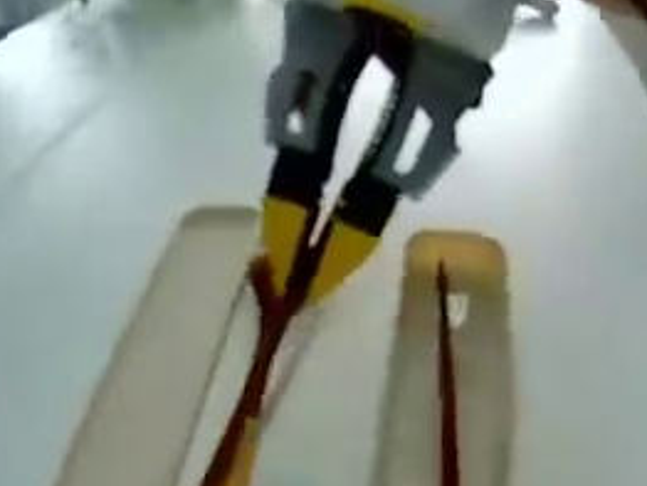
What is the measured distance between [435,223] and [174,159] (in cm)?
21.1

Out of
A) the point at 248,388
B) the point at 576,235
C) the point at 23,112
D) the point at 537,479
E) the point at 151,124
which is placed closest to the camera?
the point at 537,479

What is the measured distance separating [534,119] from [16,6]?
2.754 meters

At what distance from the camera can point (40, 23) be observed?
39.78 inches

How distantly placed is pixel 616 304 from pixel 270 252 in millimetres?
184

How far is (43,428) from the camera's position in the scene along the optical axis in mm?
219

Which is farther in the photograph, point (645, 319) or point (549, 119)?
point (549, 119)

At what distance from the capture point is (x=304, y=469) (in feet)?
0.640

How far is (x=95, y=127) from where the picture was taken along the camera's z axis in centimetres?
46.9

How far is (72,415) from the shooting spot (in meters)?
0.224

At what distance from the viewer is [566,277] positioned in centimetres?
26.4

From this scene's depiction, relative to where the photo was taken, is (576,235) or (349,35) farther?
(576,235)

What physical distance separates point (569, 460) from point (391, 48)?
0.187 metres

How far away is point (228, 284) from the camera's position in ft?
0.917

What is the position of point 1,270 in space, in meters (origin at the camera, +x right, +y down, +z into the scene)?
(-0.230, 0.010, 0.320)

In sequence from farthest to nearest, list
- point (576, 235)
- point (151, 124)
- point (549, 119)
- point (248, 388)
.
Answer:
point (151, 124), point (549, 119), point (576, 235), point (248, 388)

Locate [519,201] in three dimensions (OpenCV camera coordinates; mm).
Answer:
(126, -31, 318)

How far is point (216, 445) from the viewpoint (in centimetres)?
20.7

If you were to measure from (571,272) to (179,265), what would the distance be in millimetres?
225

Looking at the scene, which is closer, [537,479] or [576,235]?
[537,479]

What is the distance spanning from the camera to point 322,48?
0.643 feet

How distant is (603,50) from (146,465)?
0.651 metres

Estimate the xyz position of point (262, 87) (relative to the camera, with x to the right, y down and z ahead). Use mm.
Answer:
(-56, -151, 480)
